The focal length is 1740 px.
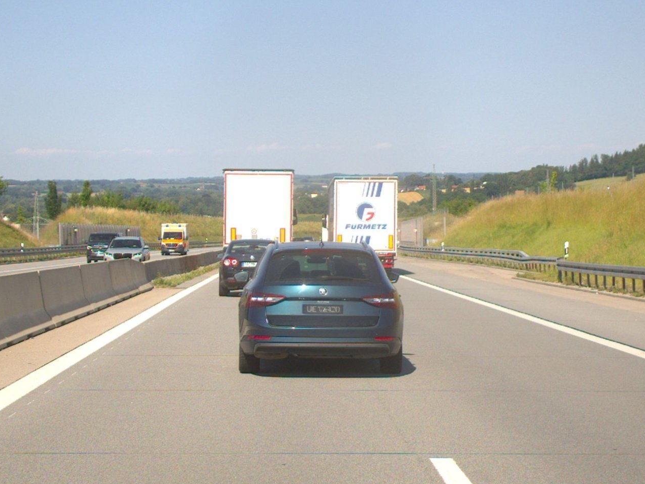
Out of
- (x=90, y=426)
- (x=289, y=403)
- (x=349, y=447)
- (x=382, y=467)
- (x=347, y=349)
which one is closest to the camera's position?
(x=382, y=467)

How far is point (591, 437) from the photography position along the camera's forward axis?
1339 cm

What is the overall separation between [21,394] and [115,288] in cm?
2215

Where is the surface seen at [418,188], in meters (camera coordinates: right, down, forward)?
(3.83, -2.14, 69.71)

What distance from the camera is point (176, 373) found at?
1909cm

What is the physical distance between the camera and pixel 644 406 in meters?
16.0

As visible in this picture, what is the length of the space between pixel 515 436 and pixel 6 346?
36.9 feet

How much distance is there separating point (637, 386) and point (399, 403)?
3.28 metres

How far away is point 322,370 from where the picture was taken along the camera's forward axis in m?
19.9

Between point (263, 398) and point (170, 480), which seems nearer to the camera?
point (170, 480)

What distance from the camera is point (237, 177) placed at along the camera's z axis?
6259 cm

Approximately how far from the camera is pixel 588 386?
17936mm

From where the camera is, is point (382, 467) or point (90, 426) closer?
point (382, 467)

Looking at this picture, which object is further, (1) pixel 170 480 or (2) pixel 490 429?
(2) pixel 490 429

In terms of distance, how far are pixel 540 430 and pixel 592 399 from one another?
2838mm

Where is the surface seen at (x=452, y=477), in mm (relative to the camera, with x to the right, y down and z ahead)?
(829, 1483, 11063)

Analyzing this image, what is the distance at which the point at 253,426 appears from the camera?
46.1 feet

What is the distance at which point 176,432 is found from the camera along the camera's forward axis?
13.6 m

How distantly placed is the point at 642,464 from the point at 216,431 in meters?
3.54

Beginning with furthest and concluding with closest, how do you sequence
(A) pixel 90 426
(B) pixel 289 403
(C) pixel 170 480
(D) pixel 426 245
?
(D) pixel 426 245
(B) pixel 289 403
(A) pixel 90 426
(C) pixel 170 480

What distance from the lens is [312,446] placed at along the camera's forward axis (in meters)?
12.9

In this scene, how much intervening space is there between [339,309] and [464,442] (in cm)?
421

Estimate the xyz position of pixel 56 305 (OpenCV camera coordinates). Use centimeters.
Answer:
(-449, 107, 2940)
